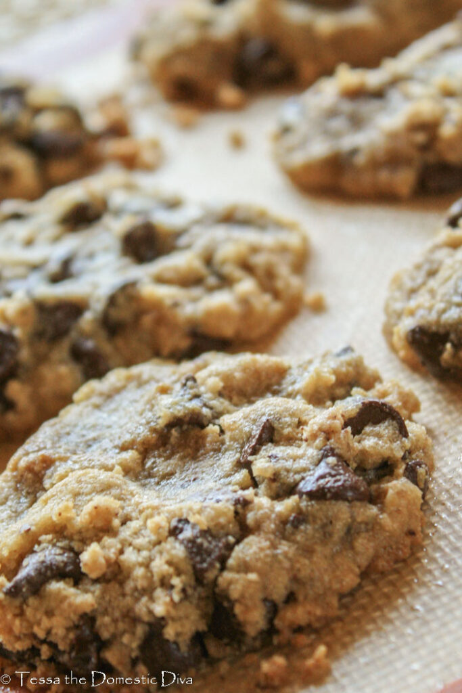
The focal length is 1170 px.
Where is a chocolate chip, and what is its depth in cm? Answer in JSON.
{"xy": [333, 481], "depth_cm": 17.1}
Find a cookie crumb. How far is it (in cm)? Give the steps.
Position in the image: (133, 151)
Opposite edges: (101, 147), (162, 155)
Apparent size = √((162 − 101)² + (155 − 147)²) = 62 px
Physical size ≈ 1.4 cm
Distance = focal length × physical size / apparent size = 1170 × 1.4 / 62 = 26.4 cm
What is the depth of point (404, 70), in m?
0.25
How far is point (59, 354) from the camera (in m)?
0.21
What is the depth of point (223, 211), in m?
0.23
